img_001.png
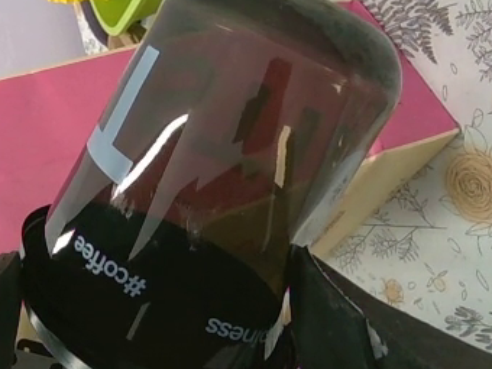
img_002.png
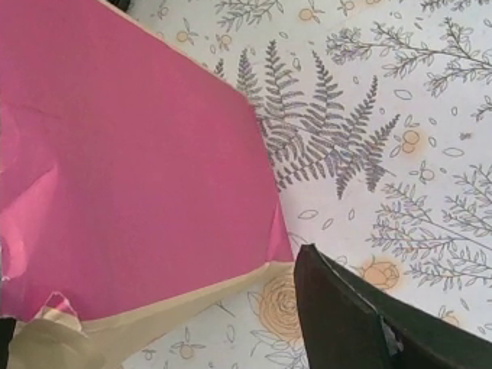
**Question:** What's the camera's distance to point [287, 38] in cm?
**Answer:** It's roughly 38.7 cm from the lens.

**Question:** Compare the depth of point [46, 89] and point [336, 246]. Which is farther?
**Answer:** The farther one is point [336, 246].

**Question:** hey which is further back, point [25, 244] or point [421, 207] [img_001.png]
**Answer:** Point [421, 207], I'd say.

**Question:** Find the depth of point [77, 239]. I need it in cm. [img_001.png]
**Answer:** That's 12.8 cm.

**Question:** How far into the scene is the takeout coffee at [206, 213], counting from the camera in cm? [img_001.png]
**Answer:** 12.6 cm from the camera.

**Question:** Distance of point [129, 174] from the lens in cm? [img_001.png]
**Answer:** The camera is 12.5 cm from point [129, 174].

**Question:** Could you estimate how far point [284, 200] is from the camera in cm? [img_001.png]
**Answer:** Maybe 13.1 cm.

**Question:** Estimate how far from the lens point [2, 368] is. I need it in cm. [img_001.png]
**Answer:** Somewhere near 11.4 cm.

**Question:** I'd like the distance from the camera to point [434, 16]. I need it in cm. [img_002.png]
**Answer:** Looks like 36.1 cm.

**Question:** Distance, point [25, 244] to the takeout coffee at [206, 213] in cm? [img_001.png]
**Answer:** I'd say 5.0 cm.

